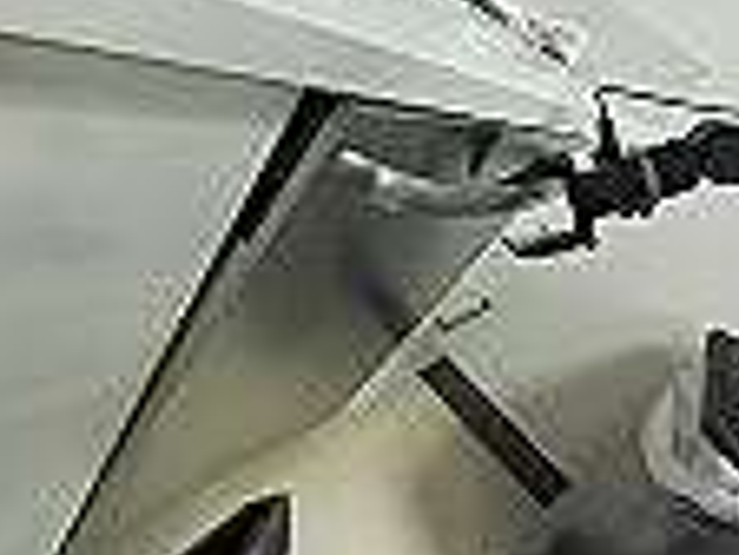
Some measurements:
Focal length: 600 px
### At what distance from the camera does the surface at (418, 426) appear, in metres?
Approx. 1.572 m.

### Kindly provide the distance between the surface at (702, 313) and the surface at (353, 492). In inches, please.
Approx. 33.5 in.

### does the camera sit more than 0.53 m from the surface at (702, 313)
Yes.

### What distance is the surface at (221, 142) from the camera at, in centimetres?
Approx. 39.5 cm.

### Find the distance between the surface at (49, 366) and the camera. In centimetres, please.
Approx. 46.5 cm.

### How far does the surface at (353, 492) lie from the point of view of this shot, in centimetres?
Approx. 129.5 cm.

